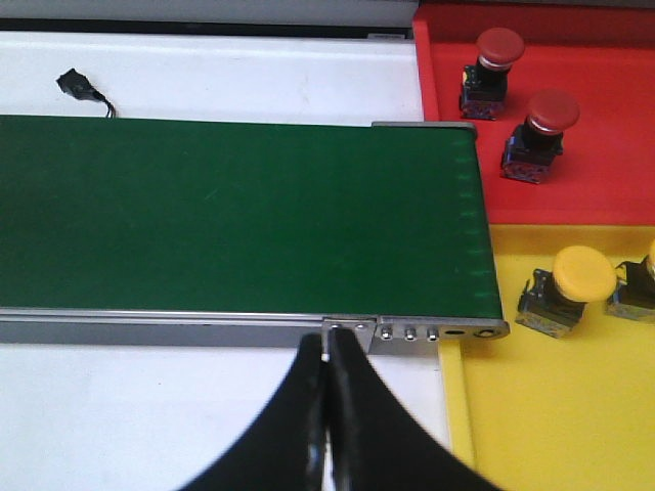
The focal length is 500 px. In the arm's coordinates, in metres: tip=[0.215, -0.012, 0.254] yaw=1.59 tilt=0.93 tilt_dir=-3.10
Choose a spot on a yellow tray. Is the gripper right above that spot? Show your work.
Yellow tray: pixel (549, 413)
Going straight down, the gripper lands at: (350, 488)
Offset right in the image ~ 0.134 m
Offset up in the image ~ 0.040 m
Image right, in the arm's axes = (cos(yaw), sin(yaw)) = (cos(1.59), sin(1.59)) = (-0.019, 1.000)
Image up, in the arm's axes = (-sin(yaw), cos(yaw)) = (-1.000, -0.019)
Move = offset right * image right + offset up * image up = 0.134 * (-0.019, 1.000) + 0.040 * (-1.000, -0.019) = (-0.043, 0.133) m
Target = tip + move = (0.215, -0.012) + (-0.043, 0.133) = (0.172, 0.121) m
Length of the move = sqrt((-0.043)**2 + 0.133**2) = 0.140 m
Lined up (within 0.02 m)? 0.140 >= 0.02, so no
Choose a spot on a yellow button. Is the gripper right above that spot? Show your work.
Yellow button: pixel (583, 273)
Going straight down, the gripper lands at: (350, 488)
Offset right in the image ~ 0.146 m
Offset up in the image ~ 0.103 m
Image right, in the arm's axes = (cos(yaw), sin(yaw)) = (cos(1.59), sin(1.59)) = (-0.019, 1.000)
Image up, in the arm's axes = (-sin(yaw), cos(yaw)) = (-1.000, -0.019)
Move = offset right * image right + offset up * image up = 0.146 * (-0.019, 1.000) + 0.103 * (-1.000, -0.019) = (-0.106, 0.144) m
Target = tip + move = (0.215, -0.012) + (-0.106, 0.144) = (0.109, 0.132) m
Length of the move = sqrt((-0.106)**2 + 0.144**2) = 0.179 m
Lined up (within 0.02 m)? 0.179 >= 0.02, so no
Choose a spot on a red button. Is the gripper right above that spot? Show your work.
Red button: pixel (501, 46)
Going straight down, the gripper lands at: (350, 488)
Offset right in the image ~ 0.136 m
Offset up in the image ~ 0.301 m
Image right, in the arm's axes = (cos(yaw), sin(yaw)) = (cos(1.59), sin(1.59)) = (-0.019, 1.000)
Image up, in the arm's axes = (-sin(yaw), cos(yaw)) = (-1.000, -0.019)
Move = offset right * image right + offset up * image up = 0.136 * (-0.019, 1.000) + 0.301 * (-1.000, -0.019) = (-0.304, 0.130) m
Target = tip + move = (0.215, -0.012) + (-0.304, 0.130) = (-0.089, 0.118) m
Length of the move = sqrt((-0.304)**2 + 0.130**2) = 0.331 m
Lined up (within 0.02 m)? 0.331 >= 0.02, so no
